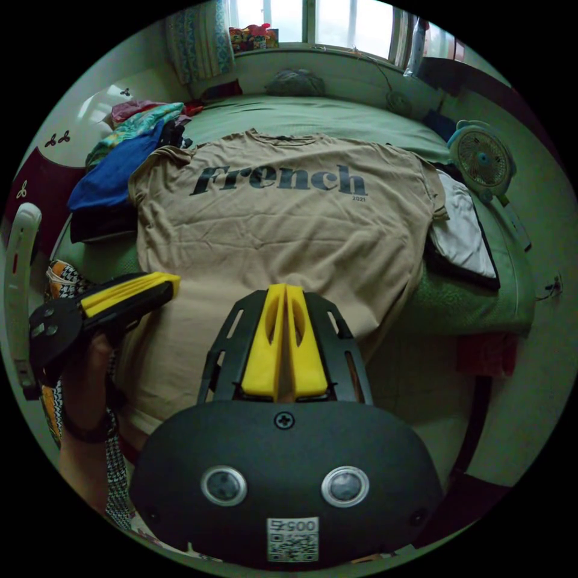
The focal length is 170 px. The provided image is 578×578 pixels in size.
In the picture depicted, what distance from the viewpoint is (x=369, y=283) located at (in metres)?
0.234

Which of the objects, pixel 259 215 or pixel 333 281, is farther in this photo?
pixel 259 215

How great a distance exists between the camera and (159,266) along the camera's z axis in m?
0.261

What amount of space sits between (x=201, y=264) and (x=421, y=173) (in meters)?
0.508

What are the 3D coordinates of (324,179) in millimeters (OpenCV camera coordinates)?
(71, -241, 305)

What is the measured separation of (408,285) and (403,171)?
28.2 cm

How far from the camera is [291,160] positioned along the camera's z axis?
12.38 inches

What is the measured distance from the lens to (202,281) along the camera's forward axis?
245 millimetres

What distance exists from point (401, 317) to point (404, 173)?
12.93 inches

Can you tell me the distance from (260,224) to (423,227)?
28.7cm

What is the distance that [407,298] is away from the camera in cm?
23.3

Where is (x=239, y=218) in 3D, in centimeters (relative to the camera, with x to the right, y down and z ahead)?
(-9.0, -13.2, 27.2)

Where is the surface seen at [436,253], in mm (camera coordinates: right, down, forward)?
(251, -69, 220)

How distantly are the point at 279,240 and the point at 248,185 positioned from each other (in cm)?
16.8

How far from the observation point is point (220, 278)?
0.245 metres

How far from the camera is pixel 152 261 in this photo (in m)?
0.263

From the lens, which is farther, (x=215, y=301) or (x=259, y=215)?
(x=259, y=215)

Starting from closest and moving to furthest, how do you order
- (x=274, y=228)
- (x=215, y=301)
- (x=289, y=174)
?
(x=215, y=301), (x=274, y=228), (x=289, y=174)

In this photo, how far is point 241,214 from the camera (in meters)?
0.274

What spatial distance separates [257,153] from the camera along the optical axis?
0.339 metres

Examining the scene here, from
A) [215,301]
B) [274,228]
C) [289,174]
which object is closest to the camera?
[215,301]

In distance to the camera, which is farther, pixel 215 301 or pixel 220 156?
pixel 220 156

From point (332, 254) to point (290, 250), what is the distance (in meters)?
0.063
